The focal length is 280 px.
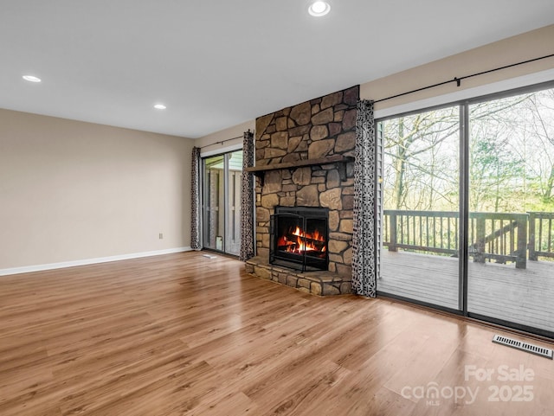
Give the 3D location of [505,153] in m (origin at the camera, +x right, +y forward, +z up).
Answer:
(2.21, 2.71, 0.53)

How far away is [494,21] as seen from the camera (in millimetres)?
2309

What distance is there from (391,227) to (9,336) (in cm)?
412

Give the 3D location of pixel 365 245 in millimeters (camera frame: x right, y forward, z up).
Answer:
(1094, 3443, -459)

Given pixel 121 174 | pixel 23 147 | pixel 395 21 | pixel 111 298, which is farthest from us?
pixel 121 174

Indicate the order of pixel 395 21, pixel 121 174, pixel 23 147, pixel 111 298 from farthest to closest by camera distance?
pixel 121 174
pixel 23 147
pixel 111 298
pixel 395 21

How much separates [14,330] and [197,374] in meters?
2.01

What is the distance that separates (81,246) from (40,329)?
3025 mm

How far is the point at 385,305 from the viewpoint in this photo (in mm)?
3191

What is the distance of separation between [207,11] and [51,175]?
14.6 feet

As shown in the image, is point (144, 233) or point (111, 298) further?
point (144, 233)

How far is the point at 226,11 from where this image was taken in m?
2.20

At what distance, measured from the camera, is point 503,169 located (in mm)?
2725

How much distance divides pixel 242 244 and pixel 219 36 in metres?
3.53

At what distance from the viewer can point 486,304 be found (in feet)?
9.29

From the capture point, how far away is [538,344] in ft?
7.61

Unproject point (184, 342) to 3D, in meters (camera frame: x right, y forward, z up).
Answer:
(-0.78, 2.37, -1.14)

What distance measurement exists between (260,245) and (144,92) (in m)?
2.97

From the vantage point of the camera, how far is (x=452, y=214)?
9.86 feet

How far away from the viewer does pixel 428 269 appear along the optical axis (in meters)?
3.47

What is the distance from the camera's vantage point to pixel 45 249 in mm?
4875

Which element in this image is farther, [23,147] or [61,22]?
[23,147]
